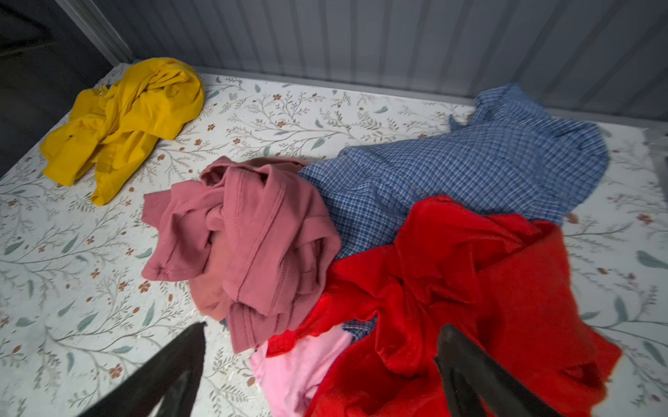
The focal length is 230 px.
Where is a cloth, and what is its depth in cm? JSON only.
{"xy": [121, 116], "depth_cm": 42.9}
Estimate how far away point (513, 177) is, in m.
0.266
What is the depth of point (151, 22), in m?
0.549
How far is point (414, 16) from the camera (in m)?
0.371
